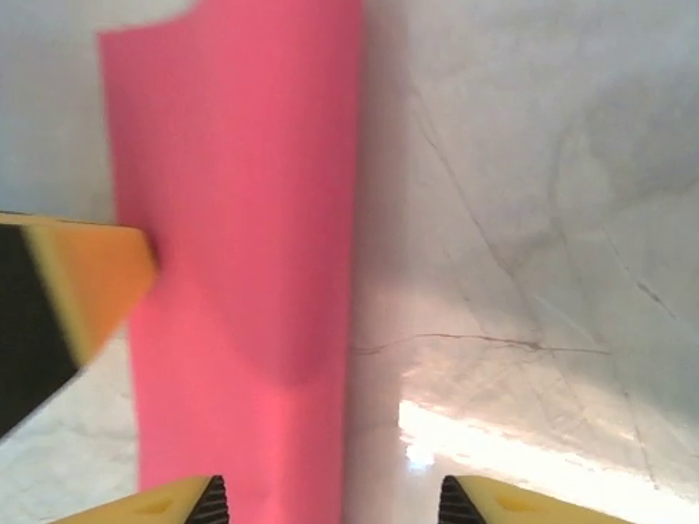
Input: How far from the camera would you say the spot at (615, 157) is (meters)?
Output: around 0.104 meters
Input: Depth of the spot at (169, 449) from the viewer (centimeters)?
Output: around 16.6 centimeters
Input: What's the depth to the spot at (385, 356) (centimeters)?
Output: around 13.2 centimeters
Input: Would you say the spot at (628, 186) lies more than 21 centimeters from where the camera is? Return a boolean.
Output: false
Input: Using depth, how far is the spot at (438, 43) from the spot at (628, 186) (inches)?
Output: around 1.8 inches
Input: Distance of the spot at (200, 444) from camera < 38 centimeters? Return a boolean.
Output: true
